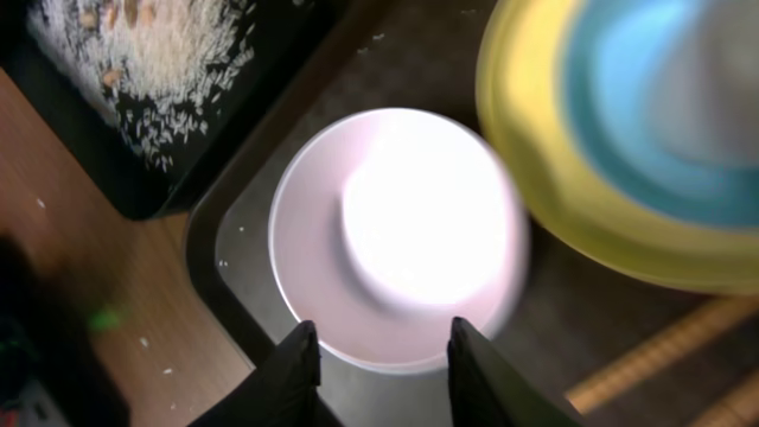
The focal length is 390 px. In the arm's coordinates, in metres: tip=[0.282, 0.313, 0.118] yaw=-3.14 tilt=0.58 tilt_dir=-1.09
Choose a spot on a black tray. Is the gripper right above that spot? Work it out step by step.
Black tray: pixel (148, 193)
Spot straight below the gripper: (440, 292)
Error right in the image ≈ -0.201 m
Error up in the image ≈ 0.058 m
Image right, in the arm's axes = (cos(yaw), sin(yaw)) = (cos(-3.14), sin(-3.14)) = (-1.000, -0.002)
Image up, in the arm's axes = (-sin(yaw), cos(yaw)) = (0.002, -1.000)
Move = error right × image right + error up × image up = -0.201 × (-1.000, -0.002) + 0.058 × (0.002, -1.000) = (0.201, -0.058) m
Target = tip + move = (0.282, 0.313) + (0.201, -0.058) = (0.483, 0.255) m
Distance to move = √(0.201² + (-0.058)²) = 0.209 m
Lined up (within 0.02 m)? 0.209 ≥ 0.02, so no
